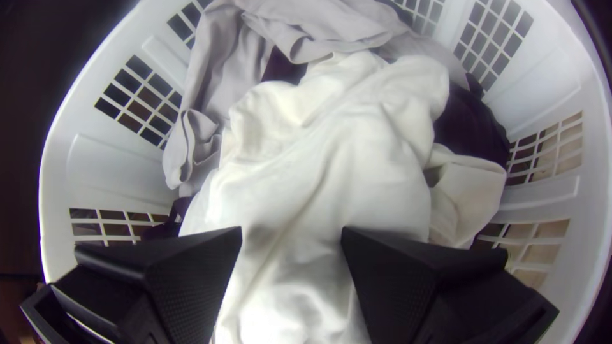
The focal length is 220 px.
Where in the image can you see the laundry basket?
[46, 191]

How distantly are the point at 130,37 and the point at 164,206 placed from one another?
0.235 m

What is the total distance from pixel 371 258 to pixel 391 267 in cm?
1.4

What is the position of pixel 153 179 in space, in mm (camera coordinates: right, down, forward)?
(-200, 4, 278)

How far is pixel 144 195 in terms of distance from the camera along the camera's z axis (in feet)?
0.853

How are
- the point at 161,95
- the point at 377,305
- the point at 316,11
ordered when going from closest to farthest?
the point at 377,305 < the point at 316,11 < the point at 161,95

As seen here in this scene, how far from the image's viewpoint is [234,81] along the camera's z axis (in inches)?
9.30

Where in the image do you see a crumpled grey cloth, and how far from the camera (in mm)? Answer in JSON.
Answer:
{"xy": [357, 26], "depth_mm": 180}

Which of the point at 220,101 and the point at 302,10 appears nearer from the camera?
the point at 302,10

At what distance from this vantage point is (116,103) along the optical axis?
0.188 meters

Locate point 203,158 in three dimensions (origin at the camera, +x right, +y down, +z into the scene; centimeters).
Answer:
(-10.0, -2.1, 23.8)

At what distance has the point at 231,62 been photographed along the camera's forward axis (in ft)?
0.781

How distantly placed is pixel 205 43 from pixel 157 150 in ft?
0.533

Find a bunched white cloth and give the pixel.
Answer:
[331,159]

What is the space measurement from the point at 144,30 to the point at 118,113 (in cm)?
10.4

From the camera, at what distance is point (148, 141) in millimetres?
253

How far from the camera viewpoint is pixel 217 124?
0.240 meters

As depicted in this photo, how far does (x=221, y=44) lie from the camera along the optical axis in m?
0.218

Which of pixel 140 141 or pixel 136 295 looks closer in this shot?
pixel 136 295

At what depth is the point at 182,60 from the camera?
21.3 centimetres
